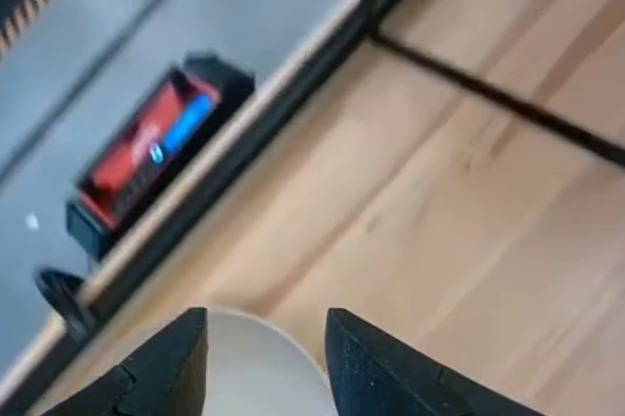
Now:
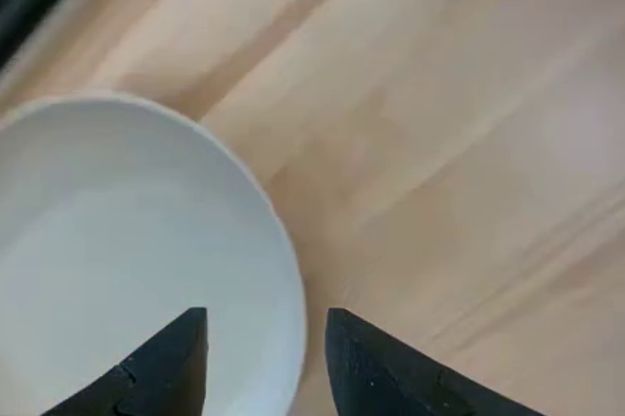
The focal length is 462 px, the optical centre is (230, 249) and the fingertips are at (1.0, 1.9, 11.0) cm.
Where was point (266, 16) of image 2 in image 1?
[307, 247]
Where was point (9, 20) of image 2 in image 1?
[138, 269]
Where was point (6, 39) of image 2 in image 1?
[135, 280]
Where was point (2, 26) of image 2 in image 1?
[133, 273]
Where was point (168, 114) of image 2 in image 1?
[246, 316]
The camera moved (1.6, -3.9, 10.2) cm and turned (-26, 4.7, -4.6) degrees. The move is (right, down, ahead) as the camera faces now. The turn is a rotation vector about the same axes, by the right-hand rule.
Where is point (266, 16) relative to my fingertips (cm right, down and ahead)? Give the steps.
Match in image 1: (307, 247)
Lens distortion: small, but the parallax is too slight for a reliable depth
Estimated depth ≈ 20.9 cm
Right of the camera ≈ 1.7 cm
Down from the camera ≈ -10.7 cm
Offset = (right, down, depth) - fingertips = (1.7, -10.7, 20.9) - (1.0, 1.9, 11.0) = (0.7, -12.6, 9.9) cm
Between the fingers? no
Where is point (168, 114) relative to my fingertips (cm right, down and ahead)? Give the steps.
Match in image 1: (246, 316)
Lens distortion: small
Without the rotation = (246, 316) rotated by (26, -4.7, 4.6) degrees = (210, 101)
Shift in x = 210 - 168 = 42 px
Pixels from centre = 210 - 230 = -20 px
Depth = (focal length · move right - pixels from centre · move ahead) / shift = (462 · 1.6 - (-20) · 10.2) / 42 = (739.2 - (-204)) / 42 = 943.2 / 42 = 22.5 cm
Right of the camera = (x - centre x) · depth / focal length = (168 - 230) · 22.5 / 462 = -3.0 cm
Down from the camera = (y - centre y) · depth / focal length = (114 - 249) · 22.5 / 462 = -6.6 cm
Offset = (right, down, depth) - fingertips = (-3.0, -6.6, 22.5) - (1.0, 1.9, 11.0) = (-4.0, -8.5, 11.5) cm
Between the fingers? no
